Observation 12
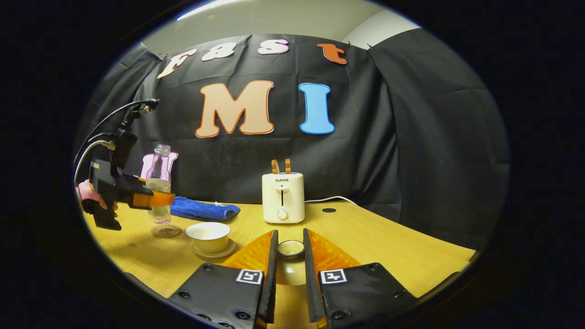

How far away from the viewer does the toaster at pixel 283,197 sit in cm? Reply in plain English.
That's 42.6 cm.
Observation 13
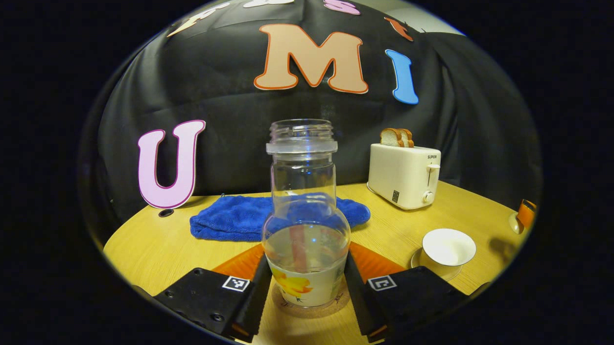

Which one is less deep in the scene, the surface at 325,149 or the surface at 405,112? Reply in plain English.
The surface at 325,149 is closer.
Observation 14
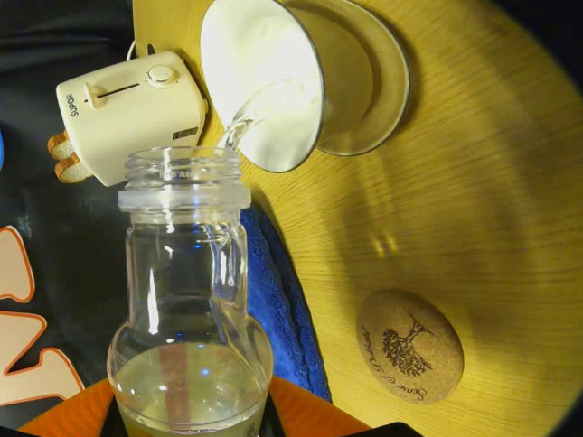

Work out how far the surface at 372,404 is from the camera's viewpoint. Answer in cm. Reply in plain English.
Close to 21.4 cm.
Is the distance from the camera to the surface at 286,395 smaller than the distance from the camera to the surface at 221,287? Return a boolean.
false
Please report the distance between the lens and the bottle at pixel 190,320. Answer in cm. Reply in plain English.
7.0 cm, roughly.
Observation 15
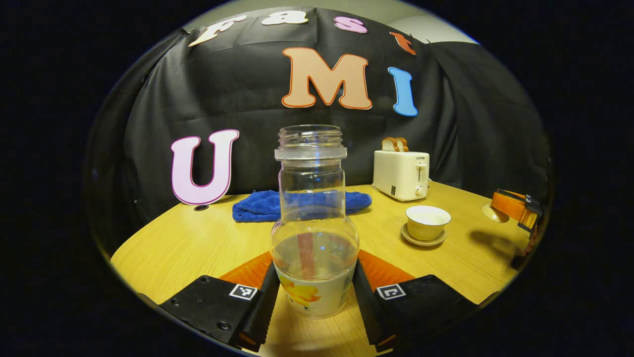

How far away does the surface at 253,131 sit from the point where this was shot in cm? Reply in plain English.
Its depth is about 48.1 cm.
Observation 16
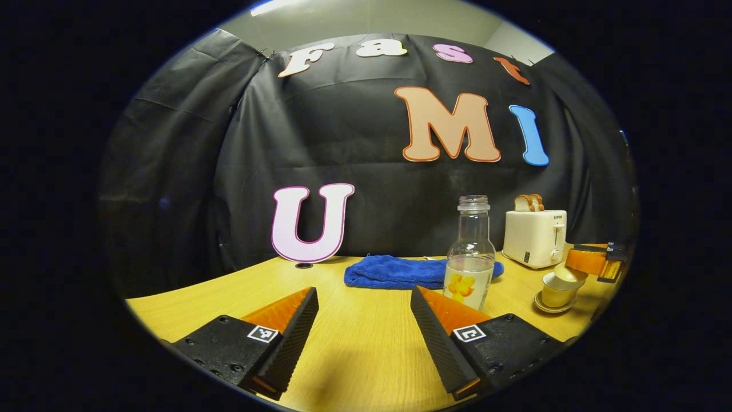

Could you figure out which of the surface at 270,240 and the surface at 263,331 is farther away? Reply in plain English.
My answer is the surface at 270,240.
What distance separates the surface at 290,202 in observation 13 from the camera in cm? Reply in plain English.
That's 7.9 cm.
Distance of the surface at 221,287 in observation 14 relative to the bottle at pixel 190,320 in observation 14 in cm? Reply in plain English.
Estimated: 1.4 cm.
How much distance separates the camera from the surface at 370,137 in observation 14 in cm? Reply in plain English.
I'd say 12.2 cm.
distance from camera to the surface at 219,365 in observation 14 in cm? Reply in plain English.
Depth: 7.0 cm.
